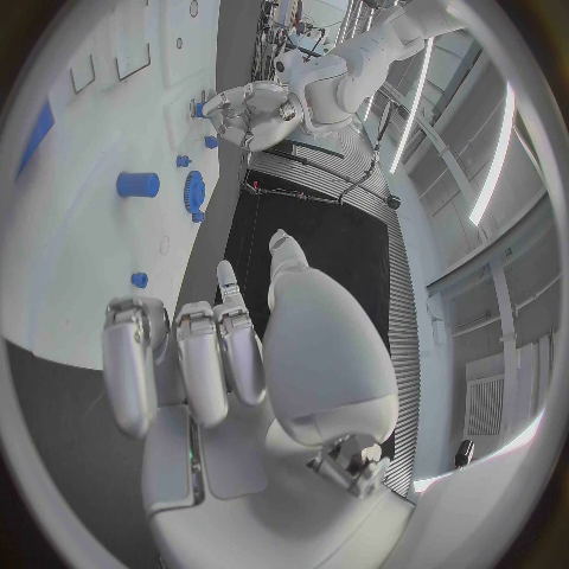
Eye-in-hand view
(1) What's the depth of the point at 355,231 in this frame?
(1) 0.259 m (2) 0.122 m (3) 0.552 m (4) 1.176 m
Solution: 4
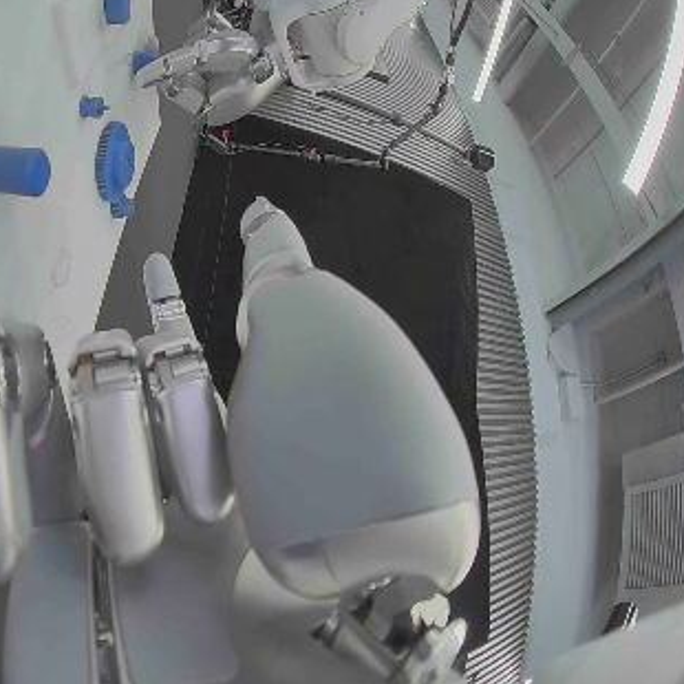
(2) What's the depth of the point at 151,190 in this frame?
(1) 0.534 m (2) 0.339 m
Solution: 2
